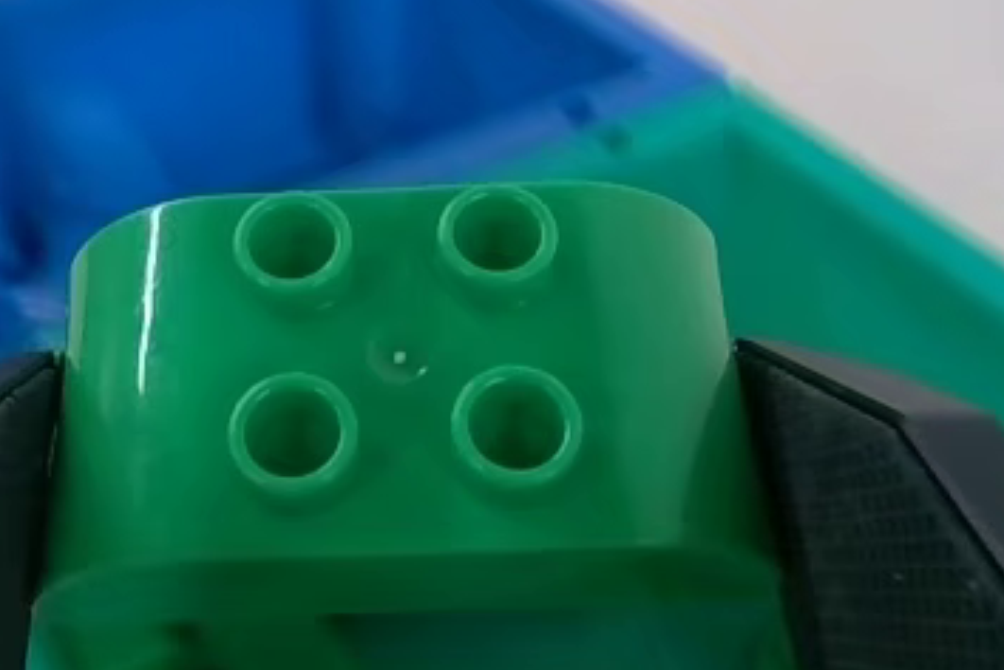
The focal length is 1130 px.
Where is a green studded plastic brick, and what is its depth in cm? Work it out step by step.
Location: (438, 396)
Edge pixels: (67, 414), (736, 387)
Apparent size = √((736 - 67)² + (414 - 387)²) = 670 px
True size ≈ 5.5 cm
Distance from the camera = focal length × true size / apparent size = 1130 × 5.5 / 670 = 9.3 cm
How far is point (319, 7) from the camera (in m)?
0.291
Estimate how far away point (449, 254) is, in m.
0.088
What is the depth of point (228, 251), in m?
0.091
